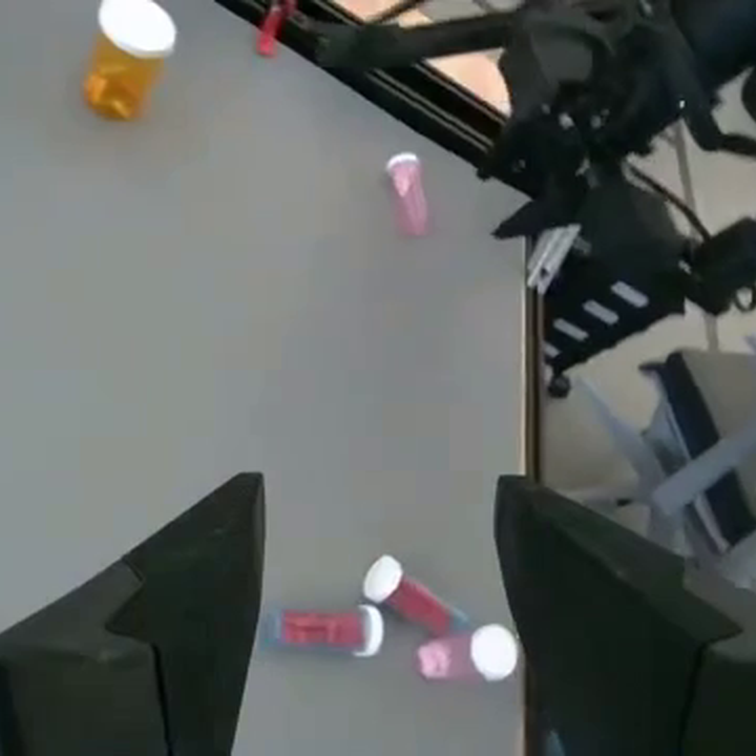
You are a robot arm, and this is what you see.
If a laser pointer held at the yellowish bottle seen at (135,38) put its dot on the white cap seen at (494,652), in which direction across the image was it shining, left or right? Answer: Right
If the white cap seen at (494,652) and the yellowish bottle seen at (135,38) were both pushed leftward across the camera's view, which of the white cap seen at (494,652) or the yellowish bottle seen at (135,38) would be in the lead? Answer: The yellowish bottle
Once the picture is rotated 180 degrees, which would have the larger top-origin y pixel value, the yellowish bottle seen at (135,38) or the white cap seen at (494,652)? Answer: The yellowish bottle
